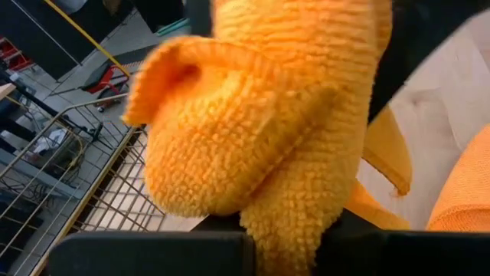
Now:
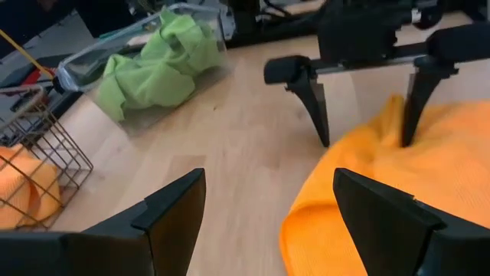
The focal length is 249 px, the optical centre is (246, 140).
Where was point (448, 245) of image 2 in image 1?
on the gripper
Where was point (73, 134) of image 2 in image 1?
hidden
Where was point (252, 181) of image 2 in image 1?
[371, 174]
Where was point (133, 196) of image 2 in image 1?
hidden
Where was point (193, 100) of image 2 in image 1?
hidden
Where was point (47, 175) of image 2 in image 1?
hidden
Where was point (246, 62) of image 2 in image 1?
hidden
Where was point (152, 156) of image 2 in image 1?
hidden
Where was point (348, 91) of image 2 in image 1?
[479, 66]
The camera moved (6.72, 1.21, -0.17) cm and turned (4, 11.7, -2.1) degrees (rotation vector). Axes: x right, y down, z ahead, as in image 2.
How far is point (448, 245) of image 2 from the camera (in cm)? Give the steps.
Match in image 1: it moves with the camera, so can't triangulate
Depth by eye ≈ 5.3 cm
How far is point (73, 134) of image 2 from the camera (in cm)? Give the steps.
Match in image 1: hidden, so can't triangulate
Depth by eye ≈ 43.9 cm
